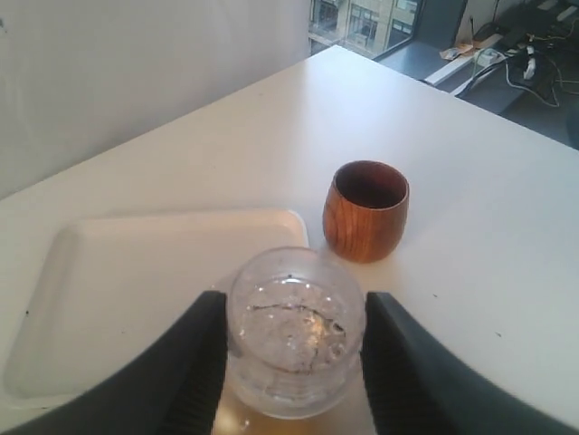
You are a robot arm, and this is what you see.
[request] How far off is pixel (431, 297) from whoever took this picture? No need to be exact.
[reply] roughly 40 cm
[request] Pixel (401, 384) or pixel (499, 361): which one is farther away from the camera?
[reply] pixel (499, 361)
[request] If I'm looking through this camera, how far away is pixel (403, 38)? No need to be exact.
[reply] roughly 243 cm
